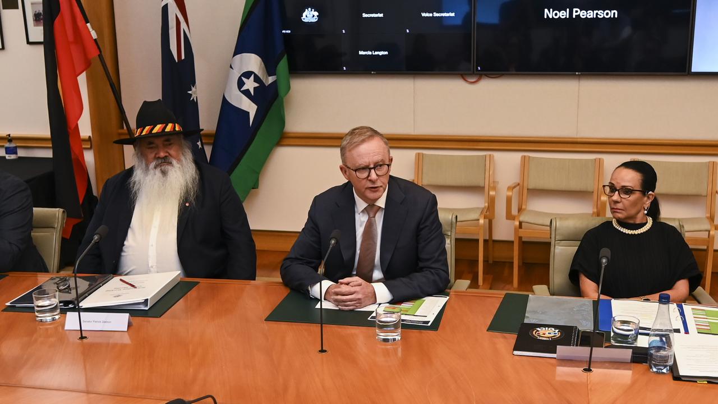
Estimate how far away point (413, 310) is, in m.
2.561
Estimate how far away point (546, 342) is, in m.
2.270
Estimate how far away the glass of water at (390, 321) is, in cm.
230.1
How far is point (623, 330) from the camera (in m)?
2.230
